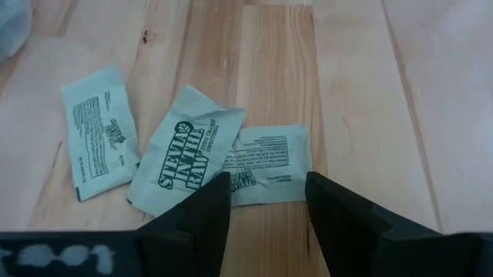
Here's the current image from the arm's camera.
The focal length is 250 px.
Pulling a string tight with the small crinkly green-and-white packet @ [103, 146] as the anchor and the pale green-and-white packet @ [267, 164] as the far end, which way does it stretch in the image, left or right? right
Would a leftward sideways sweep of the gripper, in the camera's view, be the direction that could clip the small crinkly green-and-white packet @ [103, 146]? yes
